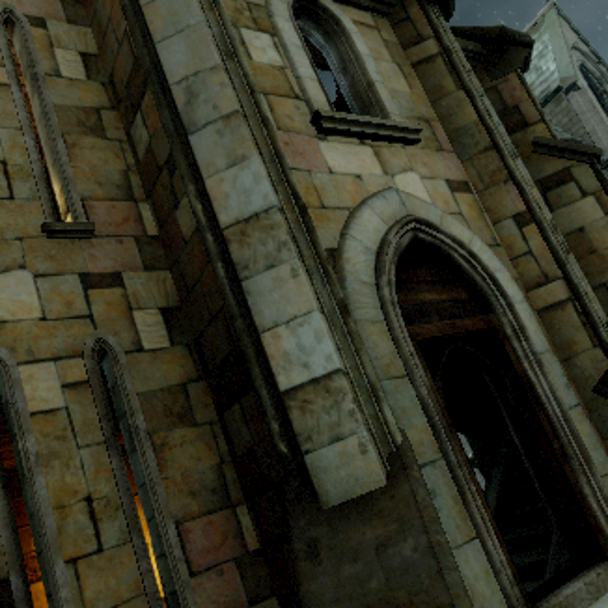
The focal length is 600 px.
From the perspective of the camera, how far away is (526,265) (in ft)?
22.4

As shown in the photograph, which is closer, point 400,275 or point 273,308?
point 273,308

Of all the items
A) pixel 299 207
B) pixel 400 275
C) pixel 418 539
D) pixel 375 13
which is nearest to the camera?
pixel 418 539

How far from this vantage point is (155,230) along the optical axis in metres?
6.91

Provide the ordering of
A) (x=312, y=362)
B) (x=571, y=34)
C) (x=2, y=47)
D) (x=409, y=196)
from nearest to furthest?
(x=312, y=362) < (x=409, y=196) < (x=2, y=47) < (x=571, y=34)

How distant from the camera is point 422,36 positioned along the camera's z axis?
8012 millimetres

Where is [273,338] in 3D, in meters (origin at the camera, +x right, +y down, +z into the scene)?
(-0.21, 0.26, 4.36)

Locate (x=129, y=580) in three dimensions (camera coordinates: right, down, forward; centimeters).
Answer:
(-146, 234, 497)

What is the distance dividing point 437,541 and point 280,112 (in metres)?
4.35

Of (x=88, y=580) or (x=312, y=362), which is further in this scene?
(x=88, y=580)

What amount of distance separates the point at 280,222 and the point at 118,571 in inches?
126

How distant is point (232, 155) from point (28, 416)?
2.83m

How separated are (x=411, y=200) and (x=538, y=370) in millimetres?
2220

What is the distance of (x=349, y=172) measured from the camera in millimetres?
6165

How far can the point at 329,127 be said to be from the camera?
618 centimetres

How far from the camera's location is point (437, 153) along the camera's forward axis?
720 cm

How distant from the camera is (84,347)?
19.0 ft

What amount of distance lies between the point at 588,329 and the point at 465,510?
294 cm

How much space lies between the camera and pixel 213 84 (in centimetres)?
512

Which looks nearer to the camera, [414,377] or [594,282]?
[414,377]

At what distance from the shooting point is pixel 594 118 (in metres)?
27.1

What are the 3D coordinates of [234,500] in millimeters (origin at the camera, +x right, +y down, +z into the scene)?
(-668, 1932, 5753)

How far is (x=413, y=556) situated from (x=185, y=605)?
2.61m
